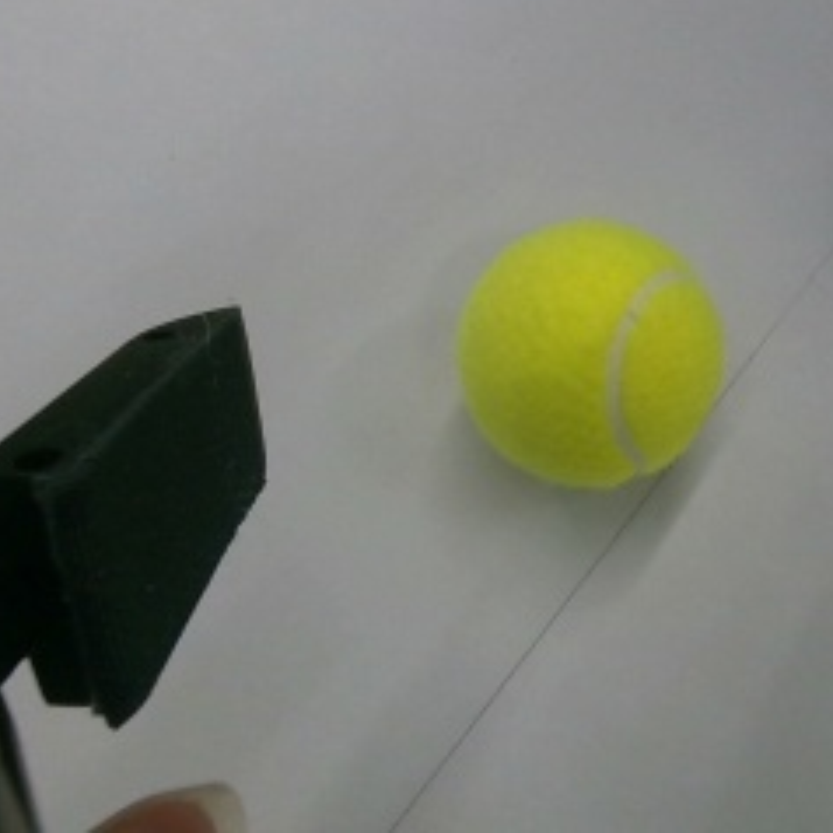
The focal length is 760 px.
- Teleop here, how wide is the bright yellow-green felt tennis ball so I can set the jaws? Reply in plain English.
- 62mm, roughly.
